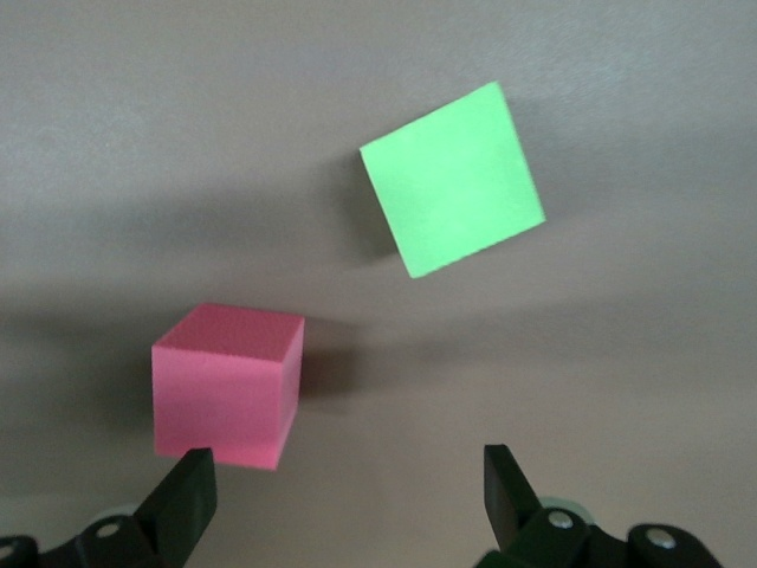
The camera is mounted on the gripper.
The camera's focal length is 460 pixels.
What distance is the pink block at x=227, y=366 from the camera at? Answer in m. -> The pink block at x=227, y=366 sits about 0.200 m away.
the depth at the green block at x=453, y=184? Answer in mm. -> 183 mm or so.
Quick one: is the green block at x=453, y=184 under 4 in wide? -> yes
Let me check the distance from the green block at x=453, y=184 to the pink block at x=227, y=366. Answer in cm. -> Around 12.4 cm.
